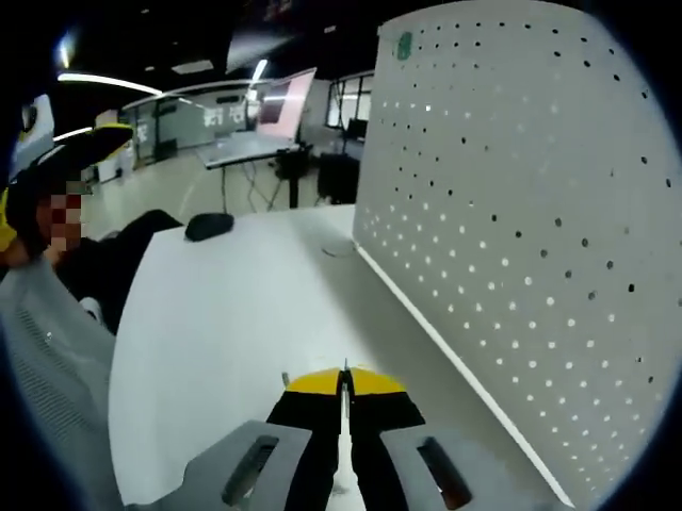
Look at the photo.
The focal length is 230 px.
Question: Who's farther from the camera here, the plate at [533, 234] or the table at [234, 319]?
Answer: the table

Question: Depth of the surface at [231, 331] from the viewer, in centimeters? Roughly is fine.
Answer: 21 cm

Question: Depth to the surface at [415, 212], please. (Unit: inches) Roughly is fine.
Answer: 9 in

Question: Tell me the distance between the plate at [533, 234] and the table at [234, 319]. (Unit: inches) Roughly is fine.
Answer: 12 in

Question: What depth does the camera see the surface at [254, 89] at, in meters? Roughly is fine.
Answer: 3.57 m

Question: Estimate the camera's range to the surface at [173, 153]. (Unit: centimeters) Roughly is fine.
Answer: 352 cm

